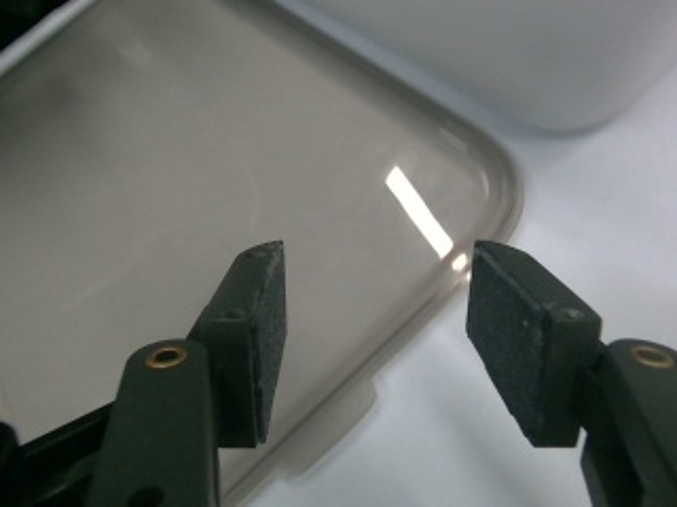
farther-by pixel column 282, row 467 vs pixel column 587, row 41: 0.024 m
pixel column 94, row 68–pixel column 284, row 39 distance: 0.126 m
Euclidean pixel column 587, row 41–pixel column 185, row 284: 0.168 m
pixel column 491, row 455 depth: 0.139 m
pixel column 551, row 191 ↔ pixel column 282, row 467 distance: 0.137 m
